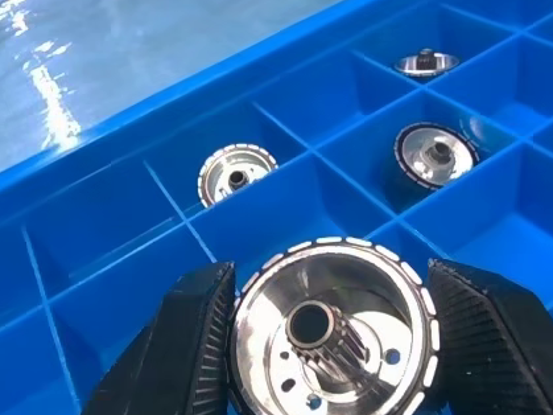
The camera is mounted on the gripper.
1. How long would a straight line from the spot at pixel 279,286 to the metal rollers at 331,356 be, in centimetres? Just the number.
1.8
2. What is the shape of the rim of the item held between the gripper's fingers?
Circular
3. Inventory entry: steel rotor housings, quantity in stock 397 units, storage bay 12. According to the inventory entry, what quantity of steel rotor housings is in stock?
397 units
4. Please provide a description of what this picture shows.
A black gripper holds a shiny, cup-like metal part above a blue compartmented tray in which similar parts rest in separate cells.
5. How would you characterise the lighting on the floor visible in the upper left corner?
The floor shows a bright, glaring reflection of light.
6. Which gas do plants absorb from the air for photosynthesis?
Carbon dioxide
